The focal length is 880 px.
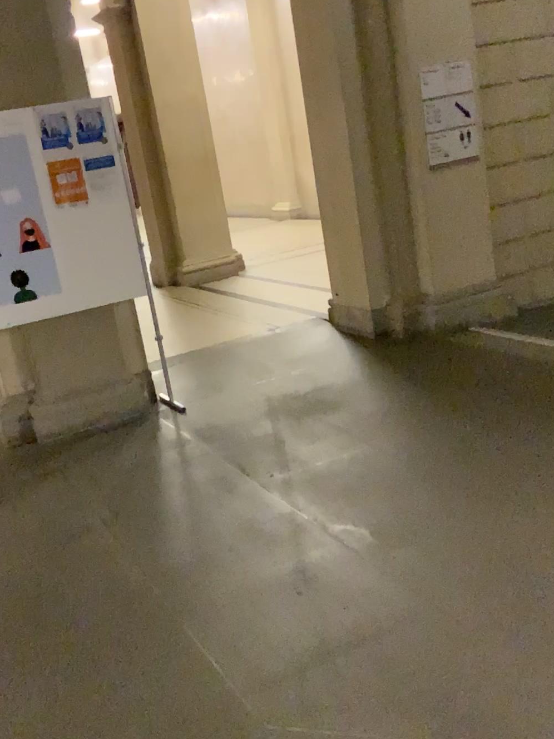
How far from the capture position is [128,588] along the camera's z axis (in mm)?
3384

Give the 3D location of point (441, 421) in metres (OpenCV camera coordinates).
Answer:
(0.84, 0.27, 4.55)

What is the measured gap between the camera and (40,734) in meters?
2.59

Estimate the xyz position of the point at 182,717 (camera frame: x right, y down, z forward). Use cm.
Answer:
(-27, 101, 256)

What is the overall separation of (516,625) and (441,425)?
6.01 ft

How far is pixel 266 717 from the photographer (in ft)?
8.18

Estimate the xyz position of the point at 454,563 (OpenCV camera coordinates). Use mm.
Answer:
(633, 694, 3178)

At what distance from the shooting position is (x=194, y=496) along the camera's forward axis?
13.6ft

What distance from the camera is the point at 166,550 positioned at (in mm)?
3644

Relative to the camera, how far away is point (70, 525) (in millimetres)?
4057

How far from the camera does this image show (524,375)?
4.99 m

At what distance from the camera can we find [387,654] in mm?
2699

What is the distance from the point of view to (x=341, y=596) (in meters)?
3.08
